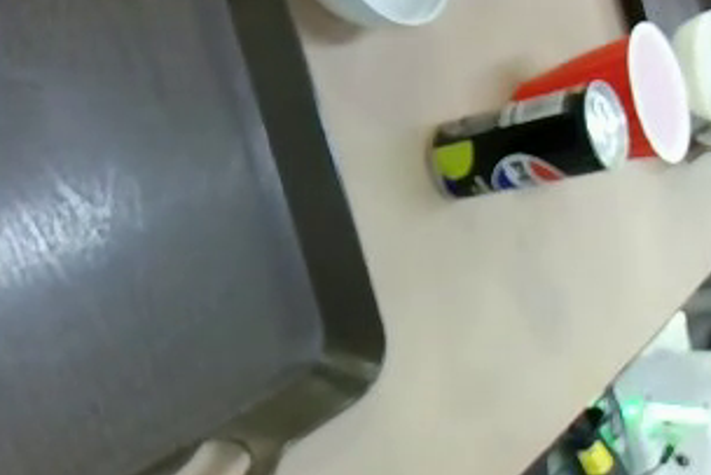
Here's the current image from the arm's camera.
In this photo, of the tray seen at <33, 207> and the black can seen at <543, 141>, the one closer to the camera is the tray.
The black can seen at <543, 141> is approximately 4.8 cm in width.
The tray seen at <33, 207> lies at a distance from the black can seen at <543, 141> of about 28.3 cm.
